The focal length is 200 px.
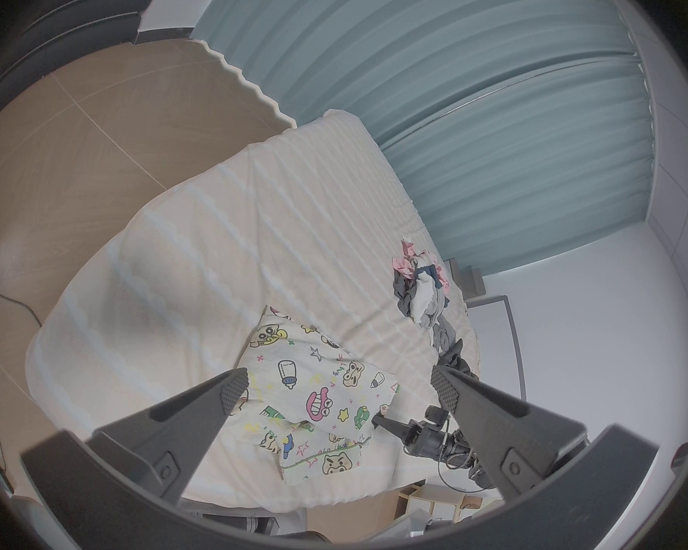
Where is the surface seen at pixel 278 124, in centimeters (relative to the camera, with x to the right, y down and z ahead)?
(-43.5, -100.6, 109.2)

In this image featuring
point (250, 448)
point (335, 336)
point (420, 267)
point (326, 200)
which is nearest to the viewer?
point (250, 448)

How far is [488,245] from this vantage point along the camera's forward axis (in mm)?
1626

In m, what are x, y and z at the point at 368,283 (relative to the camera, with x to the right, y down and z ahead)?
(0.064, 0.024, 0.528)

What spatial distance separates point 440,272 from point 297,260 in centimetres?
67.4

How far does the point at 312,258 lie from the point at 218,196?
0.207 m

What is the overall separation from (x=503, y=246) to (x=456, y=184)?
2.809 feet

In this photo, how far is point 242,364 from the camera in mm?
211

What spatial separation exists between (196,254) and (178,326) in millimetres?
95

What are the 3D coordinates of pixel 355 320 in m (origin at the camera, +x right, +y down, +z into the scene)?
(0.027, 0.103, 0.444)

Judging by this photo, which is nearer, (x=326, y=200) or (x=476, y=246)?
(x=326, y=200)

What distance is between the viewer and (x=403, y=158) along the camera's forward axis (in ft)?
4.048

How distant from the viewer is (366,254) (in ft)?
1.870

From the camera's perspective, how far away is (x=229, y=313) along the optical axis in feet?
0.780

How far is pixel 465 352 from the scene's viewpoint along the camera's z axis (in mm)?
1203

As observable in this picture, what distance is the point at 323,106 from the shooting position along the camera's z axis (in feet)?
3.496

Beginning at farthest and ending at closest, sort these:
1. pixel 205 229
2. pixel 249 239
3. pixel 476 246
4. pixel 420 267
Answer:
pixel 476 246
pixel 420 267
pixel 249 239
pixel 205 229

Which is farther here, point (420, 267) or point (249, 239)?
point (420, 267)

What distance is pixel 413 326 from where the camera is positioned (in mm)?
687

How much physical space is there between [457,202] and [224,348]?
170.8 centimetres

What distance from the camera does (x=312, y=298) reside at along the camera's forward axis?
1.204ft

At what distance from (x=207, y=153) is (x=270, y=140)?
0.525m

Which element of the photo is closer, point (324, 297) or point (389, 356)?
point (324, 297)
